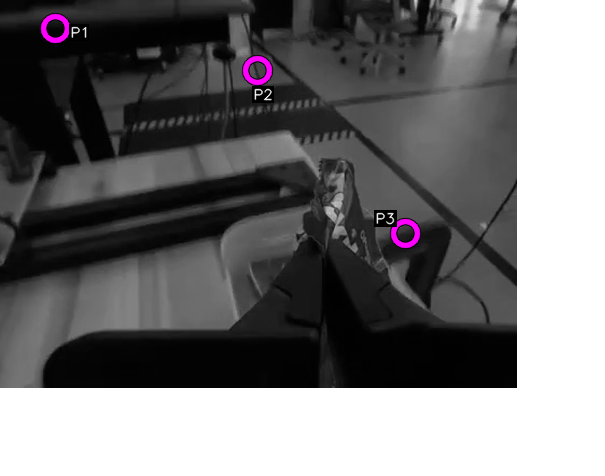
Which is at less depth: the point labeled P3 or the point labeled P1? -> The point labeled P3.
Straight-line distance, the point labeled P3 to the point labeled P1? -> 55.3 centimeters.
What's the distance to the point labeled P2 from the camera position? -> 321.7 centimeters.
